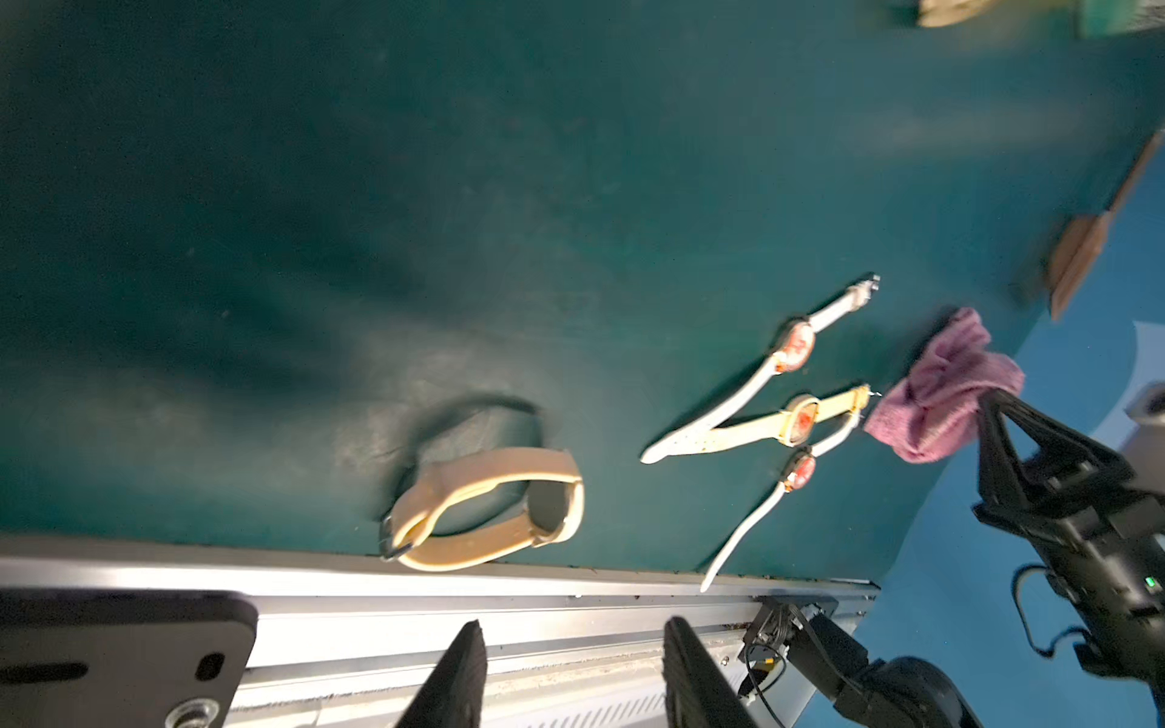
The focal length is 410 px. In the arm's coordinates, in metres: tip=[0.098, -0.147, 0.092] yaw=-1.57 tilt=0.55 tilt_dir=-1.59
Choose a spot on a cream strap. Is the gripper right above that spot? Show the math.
Cream strap: at (455, 481)
Where the gripper would land: (488, 486)
Offset right in the picture ≈ -0.010 m
Offset up in the picture ≈ 0.004 m
Picture right, in the arm's axes = (cos(yaw), sin(yaw)) = (cos(-1.57), sin(-1.57)) = (0.001, -1.000)
Picture up, in the arm's axes = (-sin(yaw), cos(yaw)) = (1.000, 0.001)
Move = offset right × picture right + offset up × picture up = -0.010 × (0.001, -1.000) + 0.004 × (1.000, 0.001) = (0.004, 0.010) m
New position = tip + move = (0.098, -0.147) + (0.004, 0.010) = (0.102, -0.137) m
Distance to move = √(0.004² + 0.010²) = 0.011 m
Lined up (within 0.02 m)? 0.011 < 0.02, so yes
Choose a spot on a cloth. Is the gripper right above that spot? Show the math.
Cloth: at (924, 418)
Where the gripper would land: (488, 486)
Offset right in the picture ≈ 0.365 m
Offset up in the picture ≈ -0.082 m (as if seen from straight overhead; perspective puts the point's pixel above the landing spot)
Picture right, in the arm's axes = (cos(yaw), sin(yaw)) = (cos(-1.57), sin(-1.57)) = (0.001, -1.000)
Picture up, in the arm's axes = (-sin(yaw), cos(yaw)) = (1.000, 0.001)
Move = offset right × picture right + offset up × picture up = 0.365 × (0.001, -1.000) + (-0.082) × (1.000, 0.001) = (-0.082, -0.365) m
New position = tip + move = (0.098, -0.147) + (-0.082, -0.365) = (0.016, -0.512) m
Distance to move = √((-0.082)² + (-0.365)²) = 0.374 m
Lined up (within 0.02 m)? 0.374 ≥ 0.02, so no
